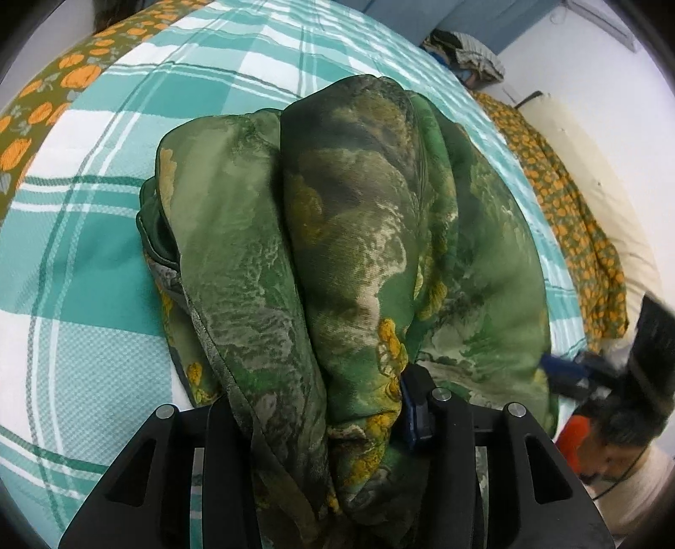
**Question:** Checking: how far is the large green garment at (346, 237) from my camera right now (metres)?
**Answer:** 0.081

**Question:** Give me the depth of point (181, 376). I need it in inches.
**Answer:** 4.2

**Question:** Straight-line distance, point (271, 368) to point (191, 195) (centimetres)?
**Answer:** 6.6

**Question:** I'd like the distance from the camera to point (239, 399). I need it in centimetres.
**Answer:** 6.6

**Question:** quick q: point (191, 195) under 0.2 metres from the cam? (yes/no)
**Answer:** yes

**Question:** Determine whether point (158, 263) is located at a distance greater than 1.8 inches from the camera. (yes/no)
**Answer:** yes

